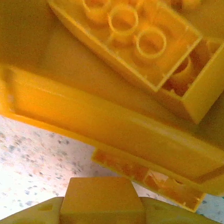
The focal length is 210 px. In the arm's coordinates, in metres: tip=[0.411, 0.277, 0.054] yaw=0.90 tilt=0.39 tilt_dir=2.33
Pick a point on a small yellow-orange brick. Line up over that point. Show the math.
Small yellow-orange brick: at (98, 200)
Spot straight below the gripper: (103, 208)
Gap right in the picture ~ -0.003 m
Gap up in the picture ~ 0.008 m
Picture right, in the arm's axes = (cos(yaw), sin(yaw)) = (cos(0.90), sin(0.90)) = (0.622, 0.783)
Picture up, in the arm's axes = (-sin(yaw), cos(yaw)) = (-0.783, 0.622)
Move = gap right * picture right + gap up * picture up = -0.003 * (0.622, 0.783) + 0.008 * (-0.783, 0.622) = (-0.008, 0.003) m
Target = tip + move = (0.411, 0.277) + (-0.008, 0.003) = (0.403, 0.280) m
Length of the move = sqrt((-0.008)**2 + 0.003**2) = 0.009 m
Lined up already (within 0.02 m)? 0.009 < 0.02, so yes
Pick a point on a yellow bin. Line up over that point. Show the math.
Yellow bin: at (105, 120)
Spot straight below the gripper: (103, 208)
Gap right in the picture ~ 0.000 m
Gap up in the picture ~ 0.038 m
Picture right, in the arm's axes = (cos(yaw), sin(yaw)) = (cos(0.90), sin(0.90)) = (0.622, 0.783)
Picture up, in the arm's axes = (-sin(yaw), cos(yaw)) = (-0.783, 0.622)
Move = gap right * picture right + gap up * picture up = 0.000 * (0.622, 0.783) + 0.038 * (-0.783, 0.622) = (-0.030, 0.024) m
Target = tip + move = (0.411, 0.277) + (-0.030, 0.024) = (0.381, 0.301) m
Length of the move = sqrt((-0.030)**2 + 0.024**2) = 0.038 m
Lined up already (within 0.02 m)? 0.038 >= 0.02, so no
